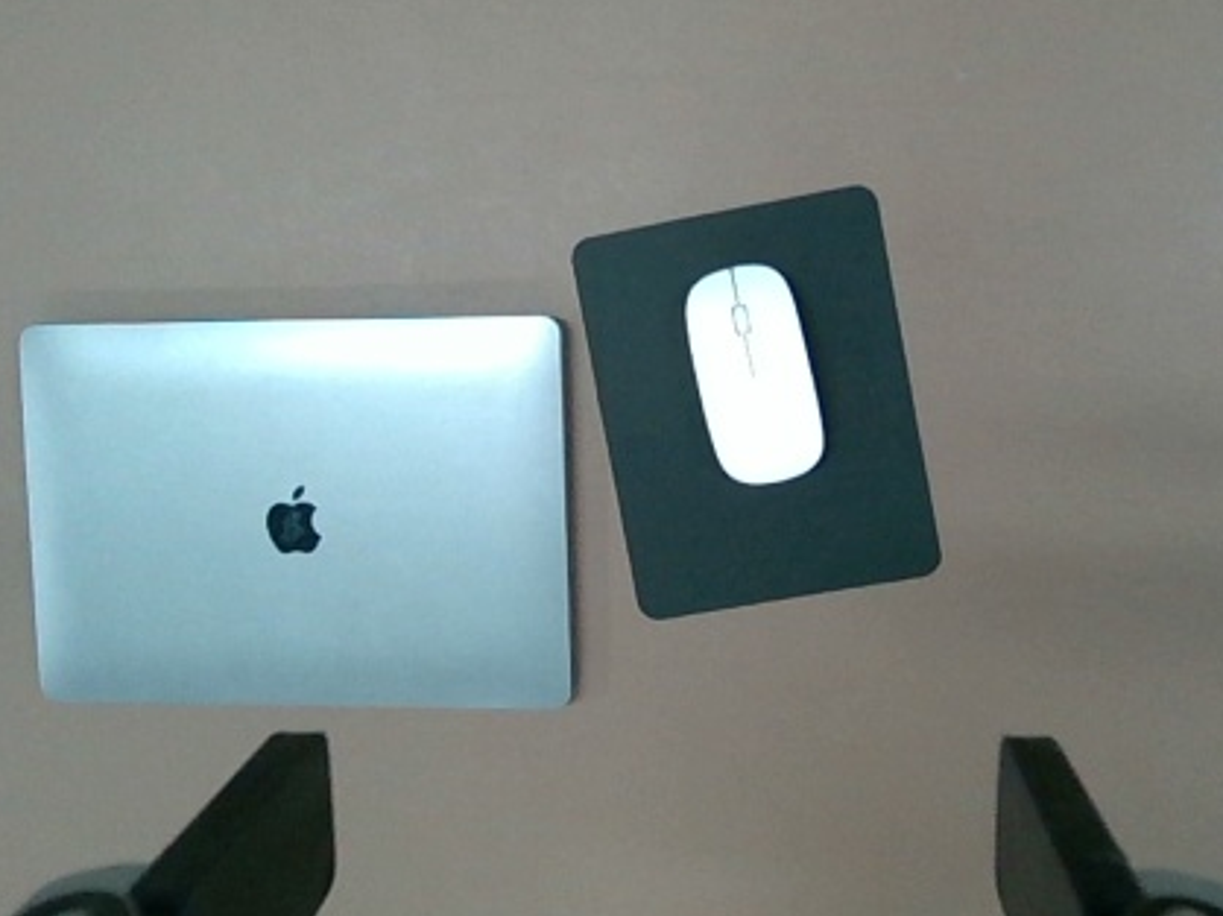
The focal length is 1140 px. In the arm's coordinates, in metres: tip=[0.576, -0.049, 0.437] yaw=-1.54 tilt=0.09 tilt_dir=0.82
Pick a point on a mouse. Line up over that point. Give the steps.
Mouse: at (747, 346)
Where the gripper would land: (772, 467)
Error right in the picture ≈ -0.011 m
Error up in the picture ≈ 0.063 m
Picture right, in the arm's axes = (cos(yaw), sin(yaw)) = (cos(-1.54), sin(-1.54)) = (0.031, -1.000)
Picture up, in the arm's axes = (-sin(yaw), cos(yaw)) = (1.000, 0.031)
Move = error right × picture right + error up × picture up = -0.011 × (0.031, -1.000) + 0.063 × (1.000, 0.031) = (0.063, 0.013) m
New position = tip + move = (0.576, -0.049) + (0.063, 0.013) = (0.639, -0.036) m
Distance to move = √(0.063² + 0.013²) = 0.064 m
Lined up already (within 0.02 m)? 0.064 ≥ 0.02, so no
